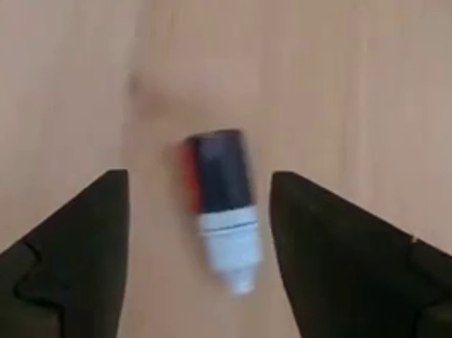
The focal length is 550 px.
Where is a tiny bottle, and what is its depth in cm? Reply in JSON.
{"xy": [220, 203], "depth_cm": 16.6}
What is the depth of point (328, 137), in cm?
19.9
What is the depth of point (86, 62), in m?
0.176
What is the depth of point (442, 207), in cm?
20.9
